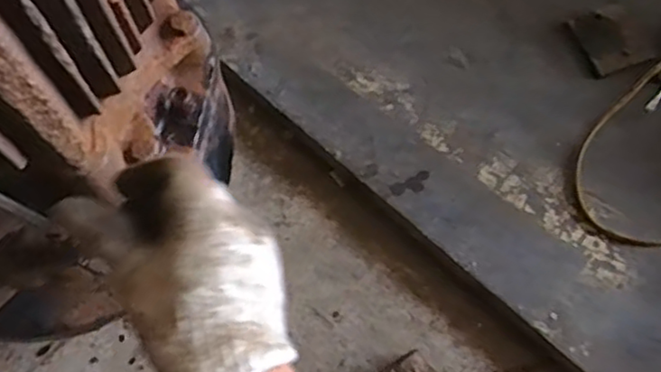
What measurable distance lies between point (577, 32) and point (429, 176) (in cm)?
23.4

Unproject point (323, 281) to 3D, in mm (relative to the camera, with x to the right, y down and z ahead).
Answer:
(-7, 92, 640)

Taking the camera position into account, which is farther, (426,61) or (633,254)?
(426,61)

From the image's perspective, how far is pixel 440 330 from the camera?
61.5cm

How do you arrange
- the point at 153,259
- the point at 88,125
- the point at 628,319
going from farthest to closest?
the point at 628,319 → the point at 88,125 → the point at 153,259

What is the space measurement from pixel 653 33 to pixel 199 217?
0.572 m

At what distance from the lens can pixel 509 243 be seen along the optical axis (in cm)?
61.9

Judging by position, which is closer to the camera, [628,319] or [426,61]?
[628,319]

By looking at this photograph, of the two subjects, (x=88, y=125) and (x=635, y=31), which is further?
(x=635, y=31)

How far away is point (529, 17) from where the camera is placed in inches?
28.24

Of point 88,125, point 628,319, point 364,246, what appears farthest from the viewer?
point 364,246

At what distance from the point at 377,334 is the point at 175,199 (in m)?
0.336

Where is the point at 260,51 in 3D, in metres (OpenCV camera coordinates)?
(-0.077, -0.148, 0.724)

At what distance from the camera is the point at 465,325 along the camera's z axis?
24.15 inches

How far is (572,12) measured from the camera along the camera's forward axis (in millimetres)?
713

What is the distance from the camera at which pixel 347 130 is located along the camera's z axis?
68.0 centimetres

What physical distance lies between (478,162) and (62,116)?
417 mm

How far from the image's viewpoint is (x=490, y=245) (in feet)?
2.030

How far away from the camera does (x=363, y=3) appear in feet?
2.413

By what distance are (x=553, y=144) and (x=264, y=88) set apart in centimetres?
30.3

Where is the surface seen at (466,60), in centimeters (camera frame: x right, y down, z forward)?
(14.5, -13.4, 70.0)

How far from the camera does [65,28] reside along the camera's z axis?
0.318 metres

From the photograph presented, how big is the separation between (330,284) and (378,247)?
6.0 centimetres
